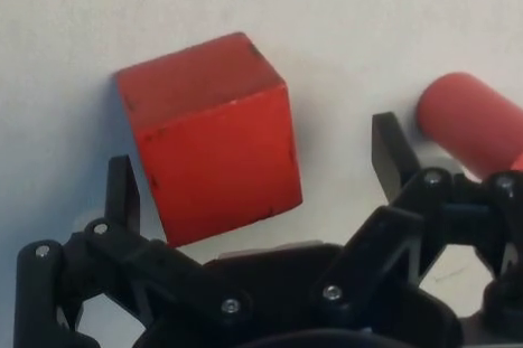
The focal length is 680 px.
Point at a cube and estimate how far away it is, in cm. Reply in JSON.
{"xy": [209, 135], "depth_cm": 21.2}
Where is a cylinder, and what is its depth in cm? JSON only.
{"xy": [470, 121], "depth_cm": 25.1}
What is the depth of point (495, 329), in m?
0.147
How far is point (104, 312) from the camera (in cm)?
31.2
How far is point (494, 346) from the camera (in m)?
0.145
